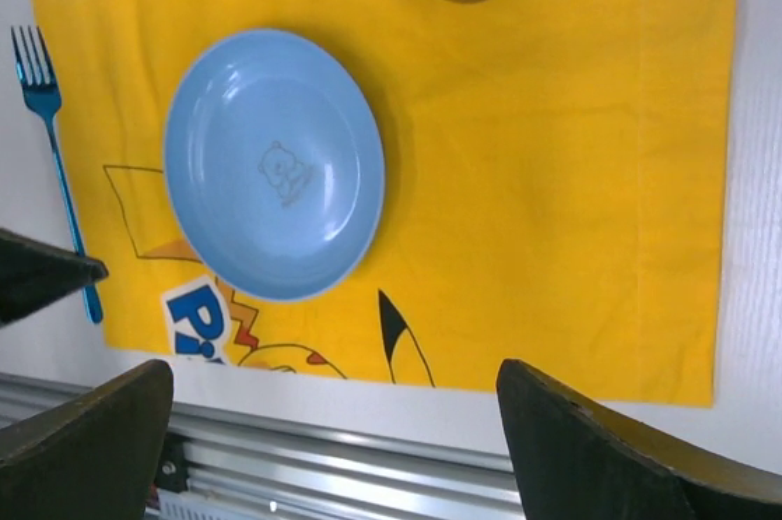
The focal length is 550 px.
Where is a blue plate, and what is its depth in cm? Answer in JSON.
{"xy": [273, 158], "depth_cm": 43.0}
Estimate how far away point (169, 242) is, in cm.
51.1
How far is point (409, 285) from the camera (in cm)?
40.8
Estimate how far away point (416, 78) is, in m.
0.36
